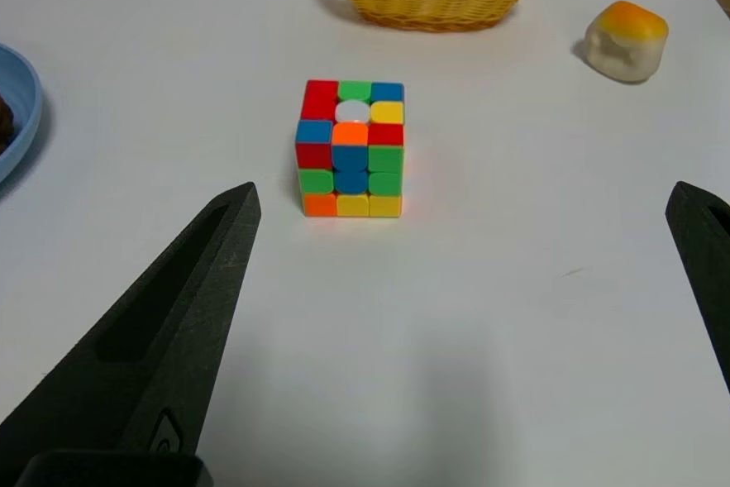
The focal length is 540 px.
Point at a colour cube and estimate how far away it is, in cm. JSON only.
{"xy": [350, 129], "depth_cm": 28.0}
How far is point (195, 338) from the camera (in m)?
0.09
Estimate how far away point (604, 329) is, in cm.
27.7
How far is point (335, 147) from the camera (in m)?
0.27
